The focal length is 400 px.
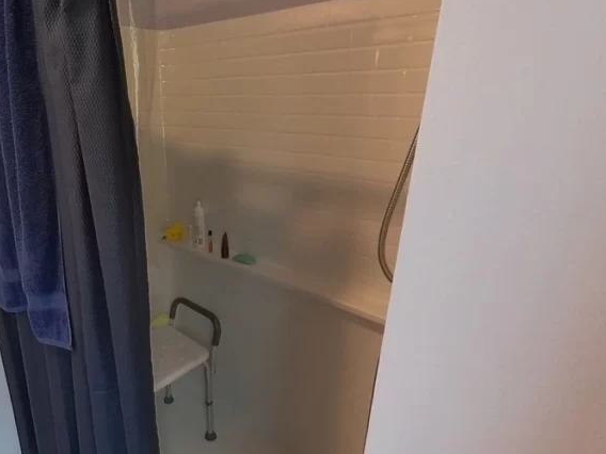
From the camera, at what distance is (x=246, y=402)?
6.20ft

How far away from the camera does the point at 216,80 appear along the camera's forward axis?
1.62m

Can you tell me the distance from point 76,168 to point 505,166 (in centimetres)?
68

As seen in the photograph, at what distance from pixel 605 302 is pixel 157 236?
146 centimetres

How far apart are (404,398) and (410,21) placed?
1.07m

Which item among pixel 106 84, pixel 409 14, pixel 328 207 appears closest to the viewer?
pixel 106 84

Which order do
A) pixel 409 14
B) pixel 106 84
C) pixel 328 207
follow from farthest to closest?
1. pixel 328 207
2. pixel 409 14
3. pixel 106 84

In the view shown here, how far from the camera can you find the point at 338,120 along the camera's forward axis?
138cm

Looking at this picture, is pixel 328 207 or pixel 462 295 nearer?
pixel 462 295

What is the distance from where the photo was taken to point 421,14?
119 cm

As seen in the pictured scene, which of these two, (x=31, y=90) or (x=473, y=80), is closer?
(x=473, y=80)

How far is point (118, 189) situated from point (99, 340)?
338 mm

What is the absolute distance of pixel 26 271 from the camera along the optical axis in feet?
2.68

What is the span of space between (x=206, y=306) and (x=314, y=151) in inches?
37.6

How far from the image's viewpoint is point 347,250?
1473 millimetres

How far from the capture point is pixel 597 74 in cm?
32

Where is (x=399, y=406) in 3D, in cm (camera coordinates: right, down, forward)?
(10, 20, 46)

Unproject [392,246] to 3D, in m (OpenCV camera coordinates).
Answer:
(0.26, 0.07, 1.40)

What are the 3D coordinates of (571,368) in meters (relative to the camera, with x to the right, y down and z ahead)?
(0.20, 0.11, 0.35)

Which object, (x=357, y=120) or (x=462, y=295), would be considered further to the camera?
(x=357, y=120)

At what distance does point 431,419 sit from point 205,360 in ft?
4.50

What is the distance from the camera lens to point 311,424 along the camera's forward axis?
1.71m

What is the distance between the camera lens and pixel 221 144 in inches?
65.6
